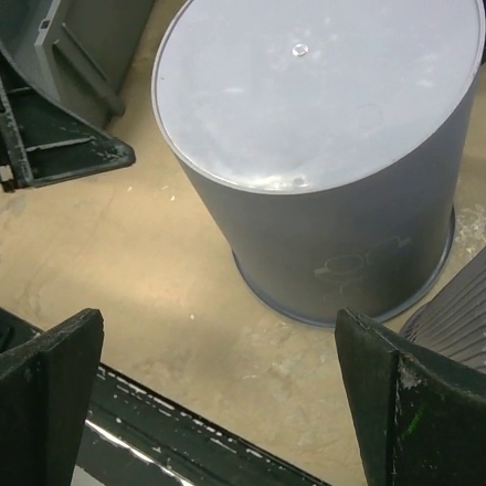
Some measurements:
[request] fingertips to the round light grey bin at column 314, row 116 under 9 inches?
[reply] Yes.
